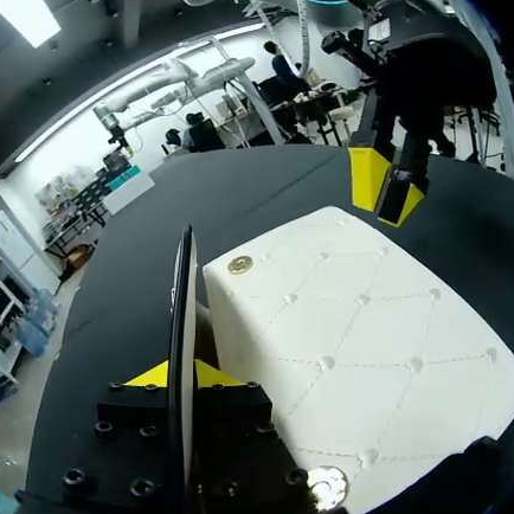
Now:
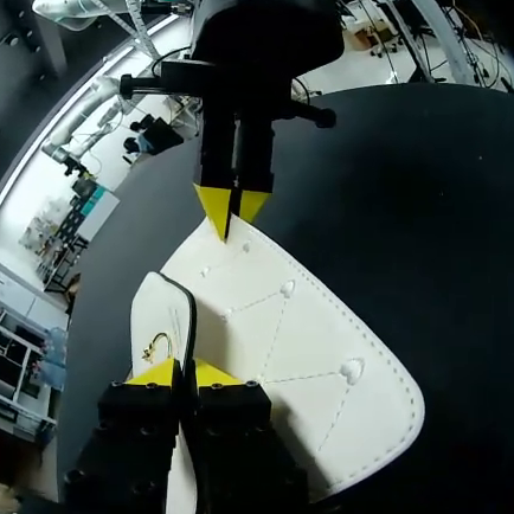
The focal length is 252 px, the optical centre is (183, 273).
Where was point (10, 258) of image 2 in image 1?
[21, 208]
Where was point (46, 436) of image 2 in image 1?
[3, 392]
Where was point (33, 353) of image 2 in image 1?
[15, 307]
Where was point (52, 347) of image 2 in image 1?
[36, 307]
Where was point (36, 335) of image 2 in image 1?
[22, 291]
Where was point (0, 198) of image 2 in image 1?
[31, 146]
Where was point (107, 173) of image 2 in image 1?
[144, 155]
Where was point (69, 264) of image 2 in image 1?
[76, 232]
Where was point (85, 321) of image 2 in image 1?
[100, 291]
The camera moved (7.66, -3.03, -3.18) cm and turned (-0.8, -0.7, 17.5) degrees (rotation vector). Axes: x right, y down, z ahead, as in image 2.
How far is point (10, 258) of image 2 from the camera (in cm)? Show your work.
In image 1: (21, 208)
Lens distortion: too large to triangulate
Depth ≈ 438.6 cm
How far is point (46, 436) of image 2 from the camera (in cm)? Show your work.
In image 1: (3, 392)
Lens distortion: too large to triangulate
Depth ≈ 241.1 cm
